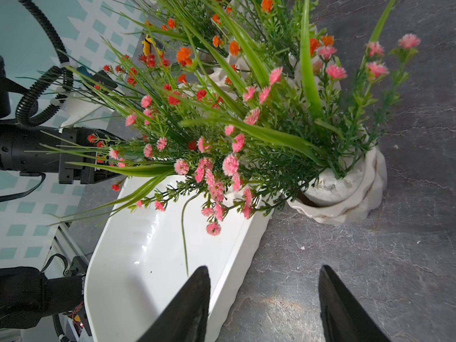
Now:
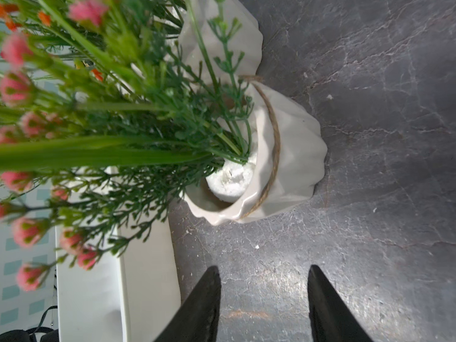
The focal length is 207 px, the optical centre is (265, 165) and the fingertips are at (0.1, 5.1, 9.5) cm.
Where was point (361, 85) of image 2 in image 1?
[425, 146]
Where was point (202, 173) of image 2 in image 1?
[315, 177]
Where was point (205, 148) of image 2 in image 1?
[328, 160]
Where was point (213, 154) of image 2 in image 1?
[329, 166]
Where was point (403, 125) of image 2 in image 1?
[454, 185]
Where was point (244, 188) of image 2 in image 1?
[336, 195]
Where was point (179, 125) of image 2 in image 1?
[334, 144]
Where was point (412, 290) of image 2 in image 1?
[439, 310]
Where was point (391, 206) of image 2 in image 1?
[433, 242]
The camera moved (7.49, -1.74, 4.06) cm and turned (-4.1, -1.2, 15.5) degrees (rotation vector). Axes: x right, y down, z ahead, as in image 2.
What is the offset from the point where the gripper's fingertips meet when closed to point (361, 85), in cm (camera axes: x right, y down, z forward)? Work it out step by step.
Same point in image 1: (425, 146)
Lens distortion: small
Corrected for the turn = (425, 146) rotated by (4.1, 1.2, -15.5) degrees = (421, 86)
Parallax in x = 421 - 361 = 60 px
Pixels from centre = 421 - 265 = 156 px
Depth = (focal length * move right - pixels from centre * move ahead) / parallax = (207 * 7.49 - 156 * 4.06) / 60 = (1550.43 - 633.36) / 60 = 917.07 / 60 = 15.3 cm
Right of the camera ≈ 7.1 cm
Down from the camera ≈ -5.5 cm
From the fingertips = (right, down, depth) - fingertips = (7.1, -5.5, 15.3) - (0.1, 5.1, 9.5) = (7.0, -10.6, 5.8) cm
Would the fingertips close on that exact spot? no
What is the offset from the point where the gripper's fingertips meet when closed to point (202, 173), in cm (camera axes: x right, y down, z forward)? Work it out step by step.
Same point in image 1: (315, 177)
Lens distortion: small
Corrected for the turn = (315, 177) rotated by (4.1, 1.2, -15.5) degrees = (319, 148)
Parallax in x = 319 - 202 = 117 px
Pixels from centre = 319 - 265 = 54 px
Depth = (focal length * move right - pixels from centre * move ahead) / parallax = (207 * 7.49 - 54 * 4.06) / 117 = (1550.43 - 219.24) / 117 = 1331.19 / 117 = 11.4 cm
Right of the camera = (x - centre x) * depth / focal length = (202 - 265) * 11.4 / 207 = -3.5 cm
Down from the camera = (y - centre y) * depth / focal length = (173 - 165) * 11.4 / 207 = 0.4 cm
From the fingertips = (right, down, depth) - fingertips = (-3.5, 0.4, 11.4) - (0.1, 5.1, 9.5) = (-3.6, -4.7, 1.9) cm
Would the fingertips close on that exact spot? no
